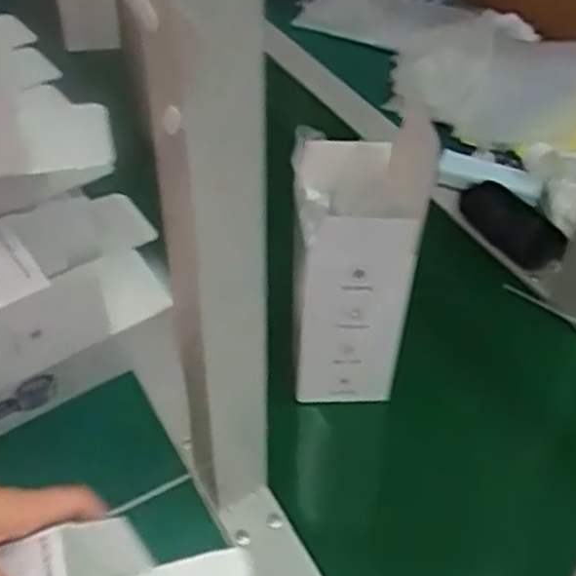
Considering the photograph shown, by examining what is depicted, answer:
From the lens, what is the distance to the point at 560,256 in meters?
0.699

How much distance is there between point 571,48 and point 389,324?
0.539 metres

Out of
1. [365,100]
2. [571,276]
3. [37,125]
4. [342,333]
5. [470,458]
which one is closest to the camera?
[37,125]

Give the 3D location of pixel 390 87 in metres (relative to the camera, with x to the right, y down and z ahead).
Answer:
(0.124, -0.242, 0.913)

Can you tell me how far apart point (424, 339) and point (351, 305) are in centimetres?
22.1

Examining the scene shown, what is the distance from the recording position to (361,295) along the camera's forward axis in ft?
1.714

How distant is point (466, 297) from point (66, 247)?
360 mm

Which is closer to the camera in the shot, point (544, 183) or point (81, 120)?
point (81, 120)

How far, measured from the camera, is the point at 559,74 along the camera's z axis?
0.857 meters

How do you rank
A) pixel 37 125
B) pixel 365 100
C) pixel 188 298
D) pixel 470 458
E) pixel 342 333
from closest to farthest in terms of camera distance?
pixel 188 298
pixel 37 125
pixel 342 333
pixel 470 458
pixel 365 100

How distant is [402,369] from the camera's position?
2.478 feet

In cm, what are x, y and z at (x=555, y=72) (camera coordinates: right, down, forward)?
(30.2, -24.4, 85.5)

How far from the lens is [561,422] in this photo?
68.7cm

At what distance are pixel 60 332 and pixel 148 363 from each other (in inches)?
4.45

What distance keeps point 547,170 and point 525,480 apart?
0.296m

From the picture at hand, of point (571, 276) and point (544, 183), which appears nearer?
point (571, 276)

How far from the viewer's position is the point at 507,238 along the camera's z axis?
29.22 inches

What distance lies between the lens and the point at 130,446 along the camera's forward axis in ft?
1.874

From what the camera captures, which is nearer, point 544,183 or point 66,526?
point 66,526

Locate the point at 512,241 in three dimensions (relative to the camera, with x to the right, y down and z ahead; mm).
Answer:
(216, -45, 738)

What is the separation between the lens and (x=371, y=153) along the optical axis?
1.756 feet

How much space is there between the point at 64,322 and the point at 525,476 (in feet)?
1.472

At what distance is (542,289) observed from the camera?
2.258 ft
